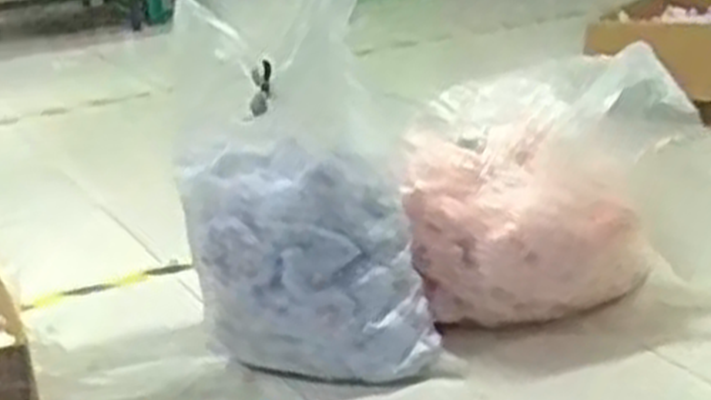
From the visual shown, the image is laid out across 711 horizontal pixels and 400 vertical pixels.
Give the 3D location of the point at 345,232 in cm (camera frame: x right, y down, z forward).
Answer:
(-1.5, 5.1, 175.6)

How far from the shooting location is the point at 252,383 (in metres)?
1.92

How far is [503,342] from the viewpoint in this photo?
2.07 meters

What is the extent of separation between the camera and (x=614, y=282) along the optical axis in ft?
6.56

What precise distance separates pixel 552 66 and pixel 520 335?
0.49 metres

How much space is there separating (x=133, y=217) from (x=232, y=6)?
97.8cm

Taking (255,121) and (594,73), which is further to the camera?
(594,73)

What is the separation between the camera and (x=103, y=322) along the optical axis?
85.82 inches

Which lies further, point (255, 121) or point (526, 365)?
point (526, 365)

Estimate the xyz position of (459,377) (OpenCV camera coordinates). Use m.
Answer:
(0.180, 0.308, 1.964)

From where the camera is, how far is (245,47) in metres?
1.66

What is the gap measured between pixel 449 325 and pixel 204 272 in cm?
45.2

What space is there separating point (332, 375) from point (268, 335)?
138mm

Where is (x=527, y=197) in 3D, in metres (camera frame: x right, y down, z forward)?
(0.289, -0.005, 1.916)

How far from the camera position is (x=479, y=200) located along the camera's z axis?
1947mm

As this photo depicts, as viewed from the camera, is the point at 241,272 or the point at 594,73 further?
the point at 594,73

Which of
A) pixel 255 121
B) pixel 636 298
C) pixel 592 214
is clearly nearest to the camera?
pixel 255 121

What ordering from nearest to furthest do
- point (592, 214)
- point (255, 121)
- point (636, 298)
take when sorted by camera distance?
point (255, 121)
point (592, 214)
point (636, 298)

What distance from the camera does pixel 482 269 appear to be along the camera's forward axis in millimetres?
1975

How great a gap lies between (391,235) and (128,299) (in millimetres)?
633

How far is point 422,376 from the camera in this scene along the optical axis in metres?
1.95

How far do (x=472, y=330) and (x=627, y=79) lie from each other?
518 mm

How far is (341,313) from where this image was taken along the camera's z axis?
6.181 ft
